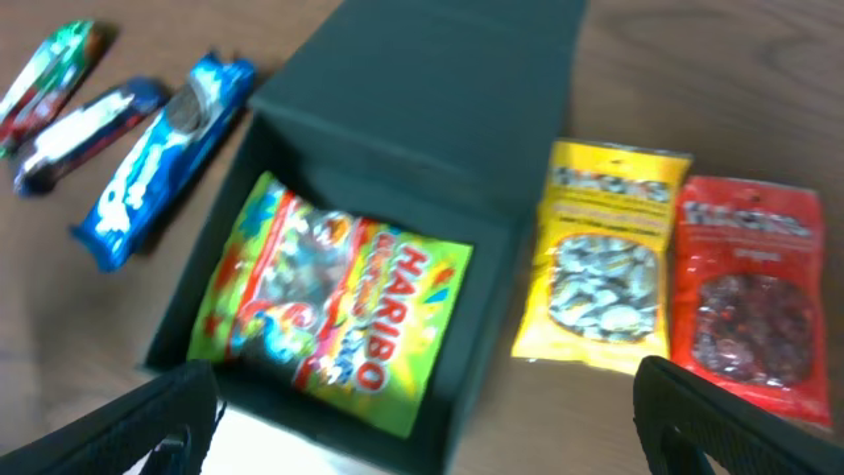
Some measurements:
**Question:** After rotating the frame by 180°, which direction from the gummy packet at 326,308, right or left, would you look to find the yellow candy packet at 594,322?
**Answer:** Left

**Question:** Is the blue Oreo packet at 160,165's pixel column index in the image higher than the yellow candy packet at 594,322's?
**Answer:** No

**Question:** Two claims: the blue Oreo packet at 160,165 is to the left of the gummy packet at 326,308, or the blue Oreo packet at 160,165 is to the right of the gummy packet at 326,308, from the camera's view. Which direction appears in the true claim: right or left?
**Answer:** Left

